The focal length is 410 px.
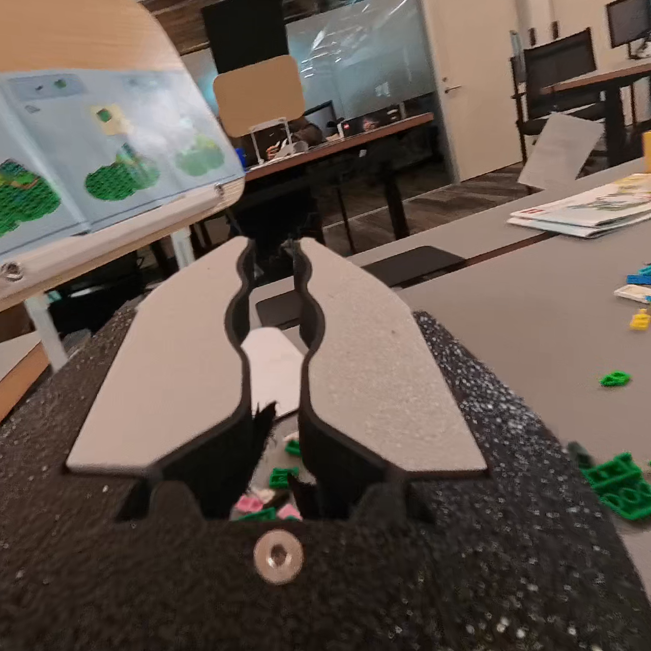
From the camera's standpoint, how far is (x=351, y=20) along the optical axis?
337.6 cm

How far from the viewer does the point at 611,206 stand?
520 mm

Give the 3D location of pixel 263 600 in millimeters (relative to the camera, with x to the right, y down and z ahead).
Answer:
(-8, 30, 50)

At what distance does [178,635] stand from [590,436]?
0.825 feet

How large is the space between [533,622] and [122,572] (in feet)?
0.15

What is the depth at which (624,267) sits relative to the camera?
396 millimetres

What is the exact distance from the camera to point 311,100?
3524mm

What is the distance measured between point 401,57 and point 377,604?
14.533ft

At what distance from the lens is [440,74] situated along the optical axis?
145.65 inches

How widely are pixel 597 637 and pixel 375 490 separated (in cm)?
2.7

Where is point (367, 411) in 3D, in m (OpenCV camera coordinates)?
(0.006, 0.014, 0.076)

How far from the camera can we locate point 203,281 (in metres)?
0.10

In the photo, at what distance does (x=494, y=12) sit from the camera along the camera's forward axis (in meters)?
3.68

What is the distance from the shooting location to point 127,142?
0.30m

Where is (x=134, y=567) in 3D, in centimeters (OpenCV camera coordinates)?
(-2.3, 2.8, 5.0)

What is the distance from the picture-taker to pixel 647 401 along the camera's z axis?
0.851 ft
